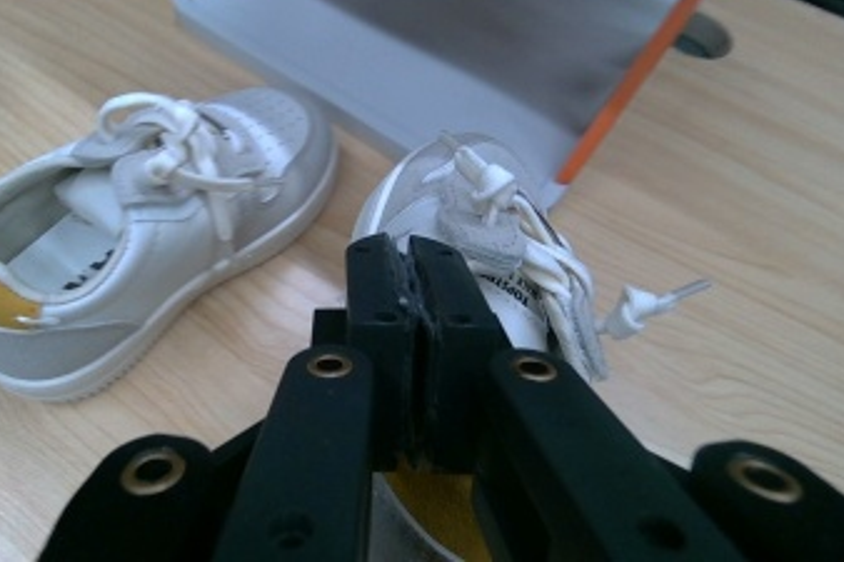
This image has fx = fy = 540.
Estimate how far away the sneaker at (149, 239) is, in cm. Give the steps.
True span ~ 6.7 cm
Edges: (78, 141), (193, 299)
Apparent span = sqrt((193 - 78)**2 + (299 - 141)**2) = 195 px
Depth = focal length * true span / apparent span = 540 * 6.7 / 195 = 18.6 cm
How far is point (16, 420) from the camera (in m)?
0.194
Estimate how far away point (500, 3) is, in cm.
32.4
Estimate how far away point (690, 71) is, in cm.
32.0
